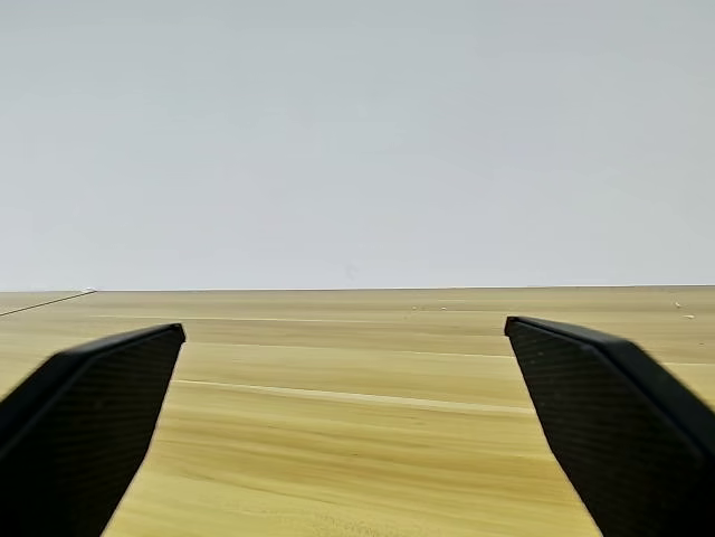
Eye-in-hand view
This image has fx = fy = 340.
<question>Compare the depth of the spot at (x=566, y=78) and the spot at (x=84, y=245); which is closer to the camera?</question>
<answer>The spot at (x=566, y=78).</answer>
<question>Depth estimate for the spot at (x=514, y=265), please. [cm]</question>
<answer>59.8 centimeters.</answer>
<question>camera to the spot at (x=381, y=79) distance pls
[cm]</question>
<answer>55.0 centimeters.</answer>
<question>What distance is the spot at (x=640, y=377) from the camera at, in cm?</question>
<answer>5.6 centimeters.</answer>
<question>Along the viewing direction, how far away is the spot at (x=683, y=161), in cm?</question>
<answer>51.2 centimeters.</answer>
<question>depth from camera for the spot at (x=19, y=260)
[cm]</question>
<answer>81.8 centimeters.</answer>
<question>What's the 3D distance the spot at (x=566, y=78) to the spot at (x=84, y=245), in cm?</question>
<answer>100.5 centimeters.</answer>
